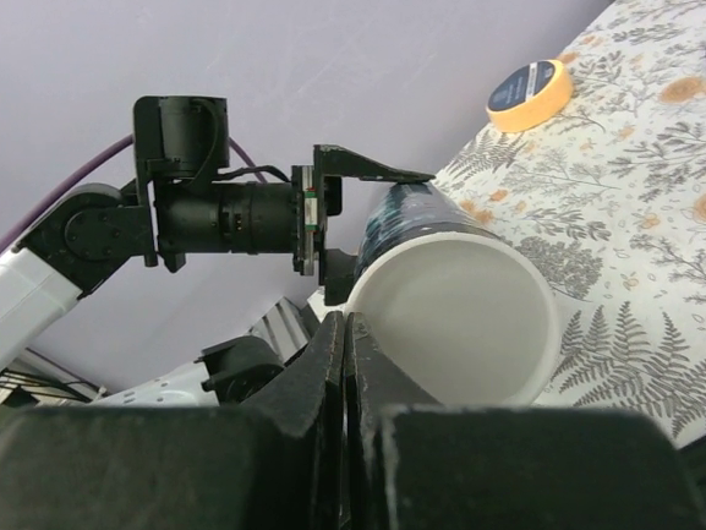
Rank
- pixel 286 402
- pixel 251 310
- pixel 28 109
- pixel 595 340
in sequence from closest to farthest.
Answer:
pixel 286 402 < pixel 595 340 < pixel 28 109 < pixel 251 310

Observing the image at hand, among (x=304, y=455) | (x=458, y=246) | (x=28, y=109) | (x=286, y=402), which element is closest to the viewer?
(x=304, y=455)

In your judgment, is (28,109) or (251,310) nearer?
(28,109)

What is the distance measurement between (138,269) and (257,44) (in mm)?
351

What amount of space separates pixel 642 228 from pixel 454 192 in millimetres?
267

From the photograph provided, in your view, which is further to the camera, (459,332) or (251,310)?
(251,310)

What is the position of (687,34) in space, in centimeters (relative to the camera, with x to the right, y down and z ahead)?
(38.4, -26.5, 54.9)

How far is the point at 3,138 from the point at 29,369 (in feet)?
1.016

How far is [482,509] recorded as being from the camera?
30 mm

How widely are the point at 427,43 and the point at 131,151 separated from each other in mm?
439

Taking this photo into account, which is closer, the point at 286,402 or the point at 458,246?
the point at 286,402

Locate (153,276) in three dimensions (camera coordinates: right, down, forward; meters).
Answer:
(-0.289, 0.016, 0.689)

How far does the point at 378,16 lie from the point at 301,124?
18.1 centimetres

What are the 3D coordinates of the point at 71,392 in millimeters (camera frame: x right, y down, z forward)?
(-408, 185, 685)

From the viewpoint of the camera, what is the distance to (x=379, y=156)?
73.3 cm

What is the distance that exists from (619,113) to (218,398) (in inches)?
20.32

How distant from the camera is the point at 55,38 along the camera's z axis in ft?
1.805

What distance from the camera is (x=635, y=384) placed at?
336 mm

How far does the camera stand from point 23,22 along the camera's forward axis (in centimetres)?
53.5

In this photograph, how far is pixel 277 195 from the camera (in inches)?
14.33

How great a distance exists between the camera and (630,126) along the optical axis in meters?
0.509

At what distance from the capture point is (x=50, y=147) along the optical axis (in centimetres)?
58.9

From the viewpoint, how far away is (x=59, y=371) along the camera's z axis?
0.679 m
